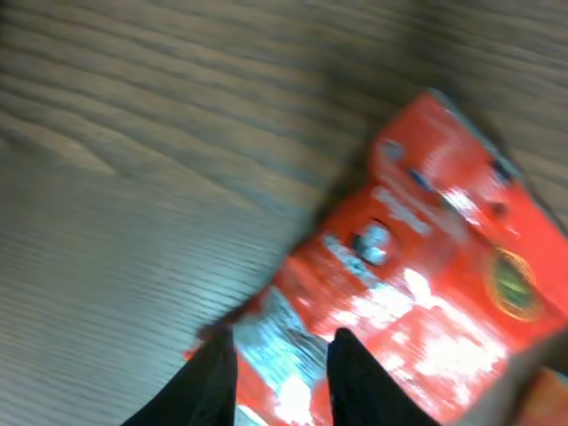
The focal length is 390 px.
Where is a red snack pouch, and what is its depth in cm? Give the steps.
Location: (431, 272)
Edges: (318, 231), (482, 395)
Size in pixels = sqrt((482 - 318)^2 + (395 - 231)^2) = 232 px
Physical size: about 10.1 cm
Distance = focal length * physical size / size in pixels = 390 * 10.1 / 232 = 17.0 cm
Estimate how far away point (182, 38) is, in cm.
18.4
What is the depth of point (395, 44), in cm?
17.5
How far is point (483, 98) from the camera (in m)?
0.173
